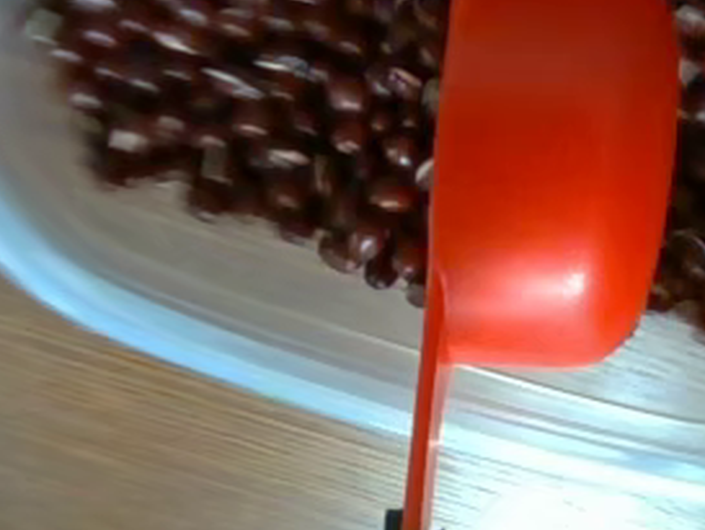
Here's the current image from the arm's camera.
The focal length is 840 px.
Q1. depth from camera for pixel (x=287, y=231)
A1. 143 mm

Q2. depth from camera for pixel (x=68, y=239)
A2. 124 mm

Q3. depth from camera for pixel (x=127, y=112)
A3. 131 mm

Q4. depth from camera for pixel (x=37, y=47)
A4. 123 mm

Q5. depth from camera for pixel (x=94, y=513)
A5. 247 mm

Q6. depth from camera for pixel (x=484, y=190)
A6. 100 mm

